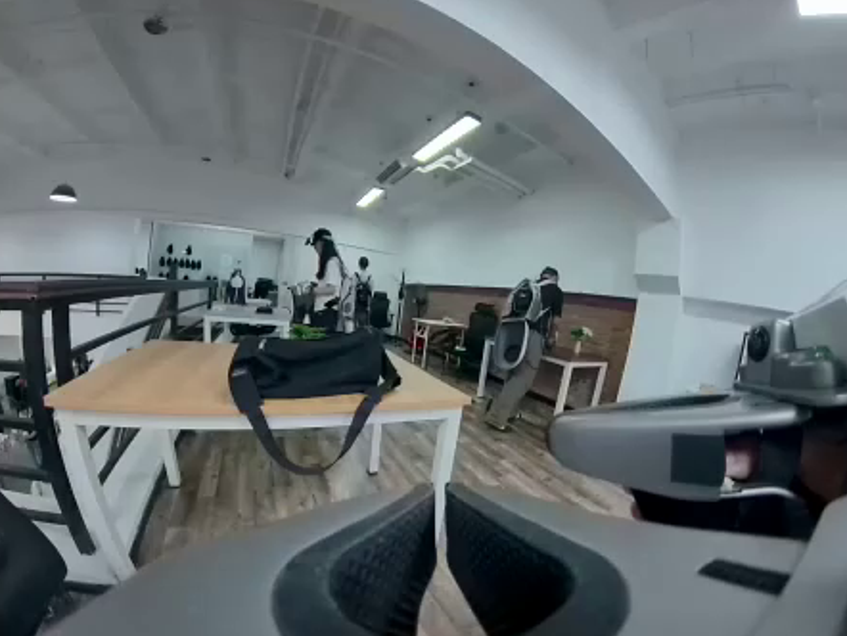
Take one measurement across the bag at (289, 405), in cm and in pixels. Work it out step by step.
Actual span ~ 35.4 cm
Edge pixels: (237, 408), (377, 401)
Span in the image = sqrt((377 - 237)**2 + (408 - 401)**2) = 140 px
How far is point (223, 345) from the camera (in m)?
1.14
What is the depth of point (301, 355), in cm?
73.7
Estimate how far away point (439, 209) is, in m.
5.37
